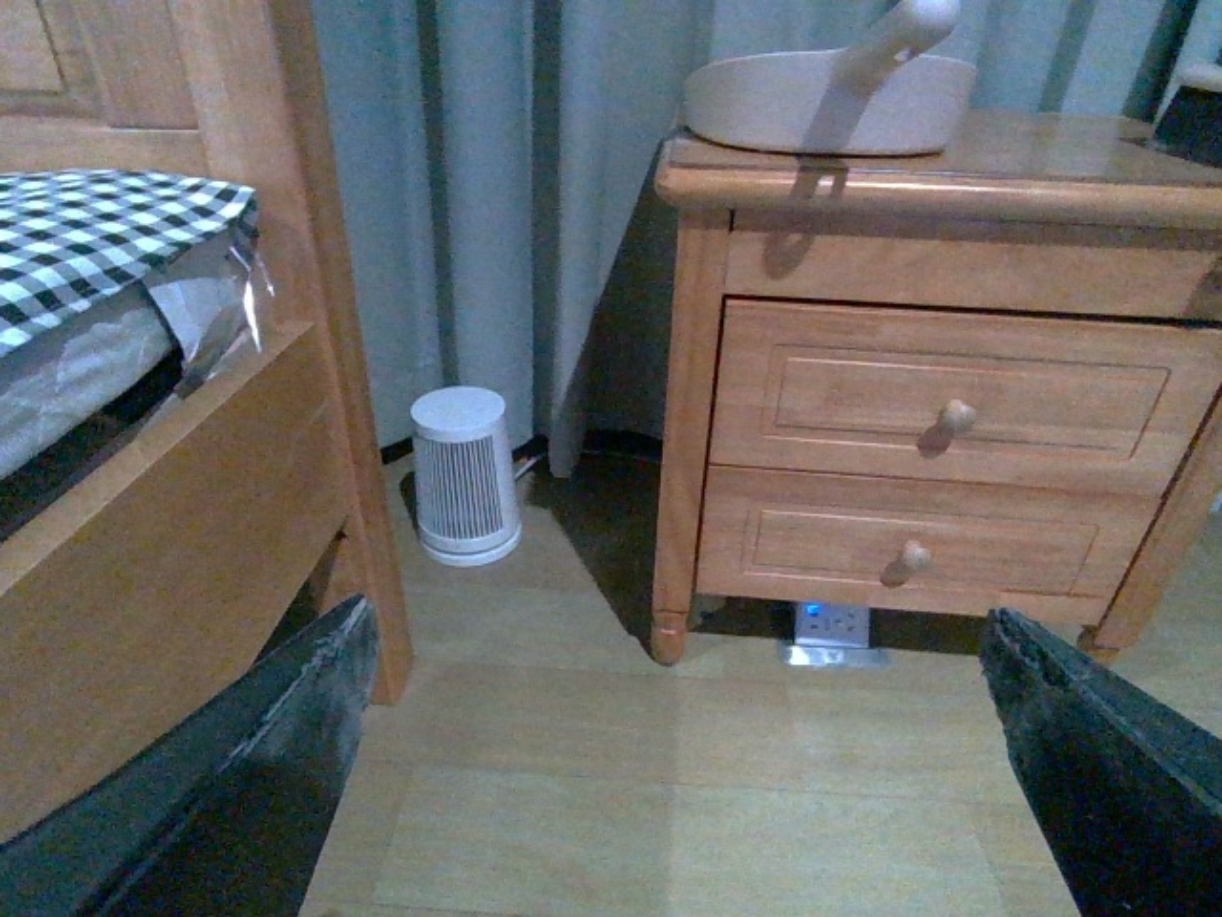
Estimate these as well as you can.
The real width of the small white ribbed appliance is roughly 11 centimeters.
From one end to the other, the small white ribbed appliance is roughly 22 centimeters.
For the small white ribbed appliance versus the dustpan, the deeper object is the small white ribbed appliance.
